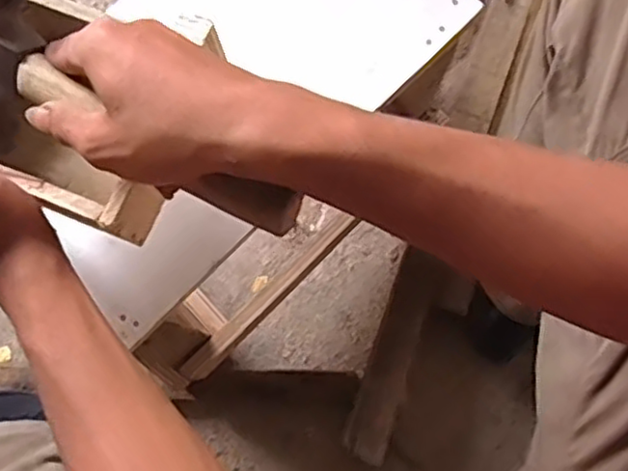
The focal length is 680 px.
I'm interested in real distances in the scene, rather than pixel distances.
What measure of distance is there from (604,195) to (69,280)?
0.28 meters

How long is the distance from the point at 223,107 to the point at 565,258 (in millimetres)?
160

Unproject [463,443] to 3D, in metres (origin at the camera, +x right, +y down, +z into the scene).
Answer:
(0.160, 0.220, 0.771)

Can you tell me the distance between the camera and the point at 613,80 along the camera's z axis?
0.41 meters

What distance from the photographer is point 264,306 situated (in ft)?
2.20

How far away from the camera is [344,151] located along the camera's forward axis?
28.4 cm

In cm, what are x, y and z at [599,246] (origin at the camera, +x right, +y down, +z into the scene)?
(11.9, 0.3, 29.2)

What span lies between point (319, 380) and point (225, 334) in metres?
0.13

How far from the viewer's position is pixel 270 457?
29.83 inches

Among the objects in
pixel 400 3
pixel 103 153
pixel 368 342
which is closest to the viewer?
pixel 103 153

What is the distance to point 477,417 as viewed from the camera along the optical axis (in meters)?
0.78

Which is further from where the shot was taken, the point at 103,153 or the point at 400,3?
the point at 400,3

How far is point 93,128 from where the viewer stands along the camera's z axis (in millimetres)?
305

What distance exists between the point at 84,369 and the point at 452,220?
0.645 feet

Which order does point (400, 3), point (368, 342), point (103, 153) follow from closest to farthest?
point (103, 153)
point (400, 3)
point (368, 342)

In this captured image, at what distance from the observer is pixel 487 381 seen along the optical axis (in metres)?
0.78

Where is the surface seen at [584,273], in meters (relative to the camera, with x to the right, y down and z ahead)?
(0.115, 0.015, 0.300)

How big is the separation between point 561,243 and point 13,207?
0.28 meters

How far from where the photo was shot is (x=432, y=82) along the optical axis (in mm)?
617

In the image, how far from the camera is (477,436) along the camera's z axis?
0.77 metres

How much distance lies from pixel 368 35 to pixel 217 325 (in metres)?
0.33
